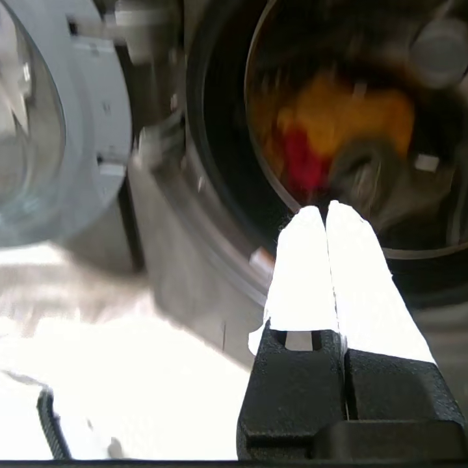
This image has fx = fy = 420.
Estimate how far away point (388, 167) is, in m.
0.75
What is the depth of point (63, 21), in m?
0.39
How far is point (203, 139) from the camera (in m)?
0.55
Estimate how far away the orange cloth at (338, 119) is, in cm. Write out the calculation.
Actual size ≈ 25.9 cm
Endpoints: (286, 107), (411, 136)
Size in pixels = √((411 − 286)² + (136 − 107)²) = 128 px
Depth = focal length × actual size ÷ size in pixels = 420 × 25.9 ÷ 128 = 85.0 cm
